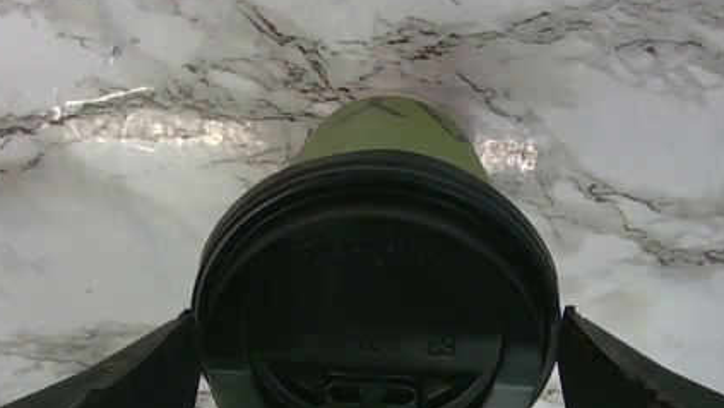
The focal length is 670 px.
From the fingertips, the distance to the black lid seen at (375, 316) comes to 0.3 cm.
